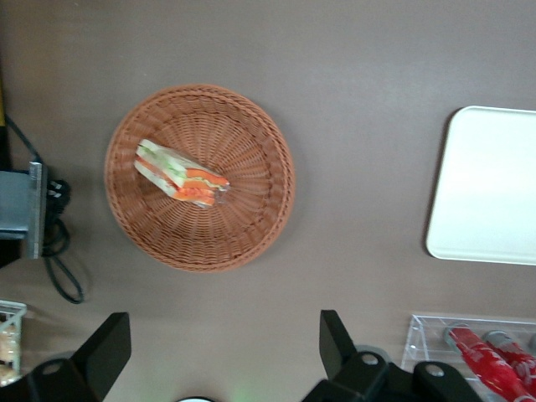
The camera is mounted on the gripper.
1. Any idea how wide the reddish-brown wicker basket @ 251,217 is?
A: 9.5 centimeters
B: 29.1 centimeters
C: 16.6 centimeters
B
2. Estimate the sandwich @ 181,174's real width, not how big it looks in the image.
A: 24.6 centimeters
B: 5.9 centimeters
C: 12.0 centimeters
B
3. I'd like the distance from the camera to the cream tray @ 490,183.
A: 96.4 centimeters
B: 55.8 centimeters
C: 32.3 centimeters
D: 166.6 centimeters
B
